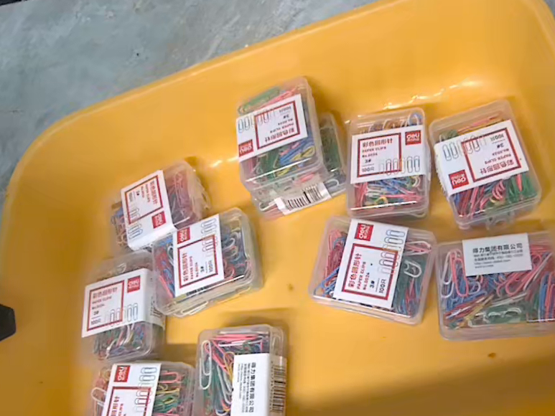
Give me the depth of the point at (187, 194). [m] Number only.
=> 0.364
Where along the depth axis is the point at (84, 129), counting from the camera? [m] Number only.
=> 0.379
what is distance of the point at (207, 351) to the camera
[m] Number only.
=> 0.305
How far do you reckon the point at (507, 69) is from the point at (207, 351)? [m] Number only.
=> 0.254
